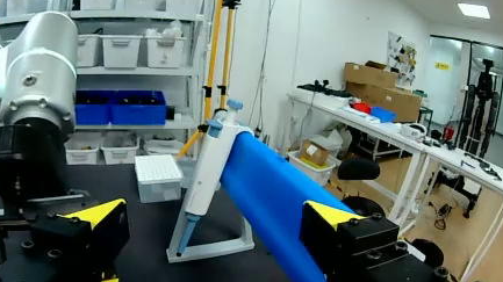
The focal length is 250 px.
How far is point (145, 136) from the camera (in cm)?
222.8
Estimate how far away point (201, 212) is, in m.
0.28
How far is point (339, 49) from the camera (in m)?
2.92
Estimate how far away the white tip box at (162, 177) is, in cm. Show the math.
Physical size ≈ 11.1 cm
Opposite edges: (136, 180), (184, 176)
Size in the image = √((184 − 136)² + (180 − 176)²) = 48 px
Depth = focal length × physical size / size in the image = 250 × 11.1 / 48 = 57.8 cm
